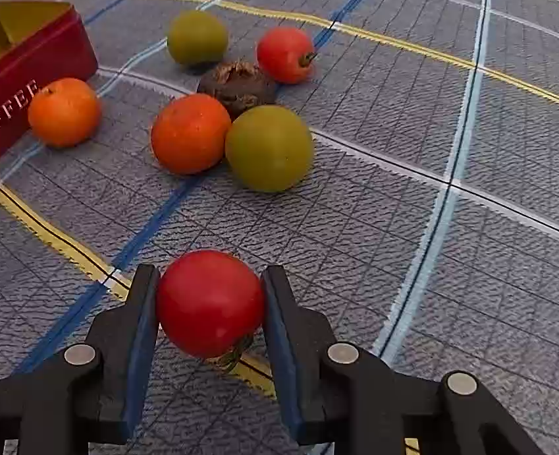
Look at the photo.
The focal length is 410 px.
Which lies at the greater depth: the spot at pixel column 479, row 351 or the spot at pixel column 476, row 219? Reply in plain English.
Looking at the spot at pixel column 479, row 351 and the spot at pixel column 476, row 219, the one further back is the spot at pixel column 476, row 219.

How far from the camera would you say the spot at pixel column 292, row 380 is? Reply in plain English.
The spot at pixel column 292, row 380 lies at roughly 7.6 cm from the camera.

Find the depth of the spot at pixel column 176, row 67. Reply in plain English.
Looking through the camera, the spot at pixel column 176, row 67 is about 23.4 cm away.

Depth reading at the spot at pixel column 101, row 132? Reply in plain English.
The distance from the camera to the spot at pixel column 101, row 132 is 20.0 cm.

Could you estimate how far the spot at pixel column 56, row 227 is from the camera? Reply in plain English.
Seen from the camera, the spot at pixel column 56, row 227 lies at a depth of 16.4 cm.

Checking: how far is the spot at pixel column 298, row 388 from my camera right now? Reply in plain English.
The depth of the spot at pixel column 298, row 388 is 7.4 cm.

